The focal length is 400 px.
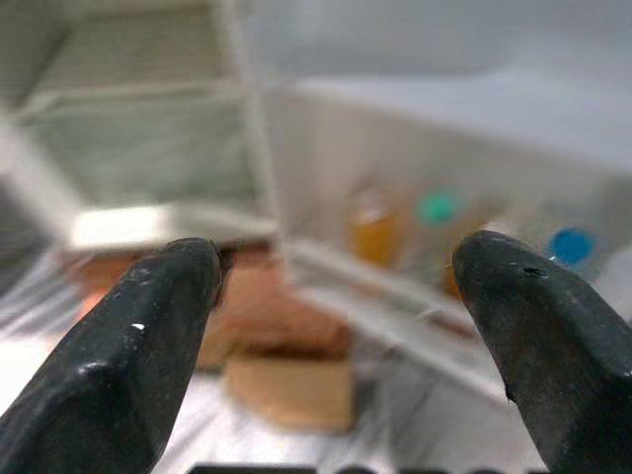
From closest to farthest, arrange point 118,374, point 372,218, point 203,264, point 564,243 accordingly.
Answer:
1. point 118,374
2. point 203,264
3. point 564,243
4. point 372,218

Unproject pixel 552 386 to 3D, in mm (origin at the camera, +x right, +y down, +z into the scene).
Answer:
(40, 25, 67)

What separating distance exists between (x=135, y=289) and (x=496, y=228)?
13.76 inches

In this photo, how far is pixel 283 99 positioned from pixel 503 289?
308mm

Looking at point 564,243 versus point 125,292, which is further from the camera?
point 564,243

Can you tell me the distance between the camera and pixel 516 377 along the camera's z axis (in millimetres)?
77

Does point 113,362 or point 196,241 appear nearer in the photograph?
point 113,362

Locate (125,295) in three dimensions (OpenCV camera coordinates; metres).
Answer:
(-0.032, 0.010, 0.067)

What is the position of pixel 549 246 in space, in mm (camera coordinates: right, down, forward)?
(193, 8, 331)

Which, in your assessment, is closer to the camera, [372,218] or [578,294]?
[578,294]

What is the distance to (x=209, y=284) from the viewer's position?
3.66 inches

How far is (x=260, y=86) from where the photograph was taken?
34.6cm

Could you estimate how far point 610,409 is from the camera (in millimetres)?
56

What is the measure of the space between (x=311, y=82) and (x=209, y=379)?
624 millimetres

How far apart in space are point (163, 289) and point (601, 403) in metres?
0.070

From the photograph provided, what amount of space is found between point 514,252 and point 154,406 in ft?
0.241

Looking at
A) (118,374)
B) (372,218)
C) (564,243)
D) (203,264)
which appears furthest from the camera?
(372,218)

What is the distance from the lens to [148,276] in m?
0.071

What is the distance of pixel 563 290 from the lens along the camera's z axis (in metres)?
0.067

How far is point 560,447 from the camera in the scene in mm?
67

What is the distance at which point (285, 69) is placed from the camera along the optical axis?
0.328m

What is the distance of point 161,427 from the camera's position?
0.230ft
